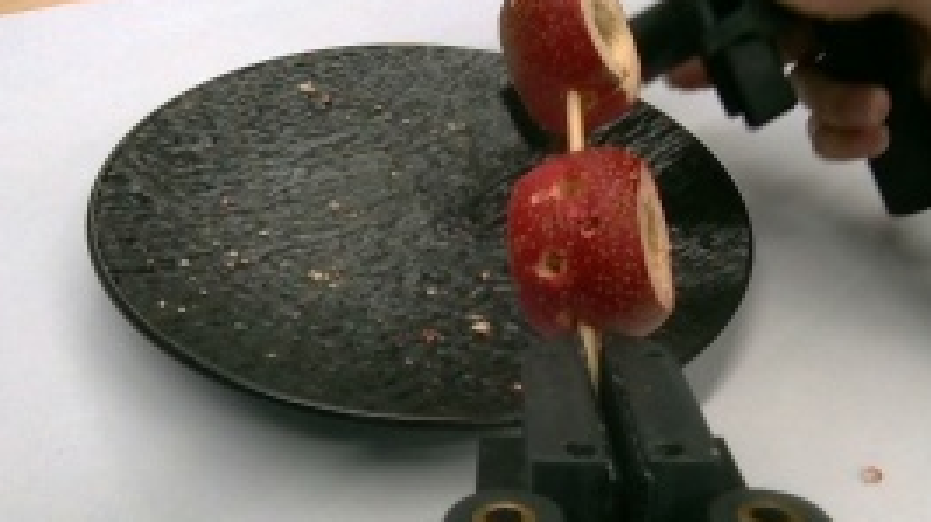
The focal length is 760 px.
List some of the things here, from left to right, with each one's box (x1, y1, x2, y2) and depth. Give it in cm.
black plate: [88, 46, 752, 427]; 24.6 cm
red fruit piece: [508, 147, 676, 336]; 12.1 cm

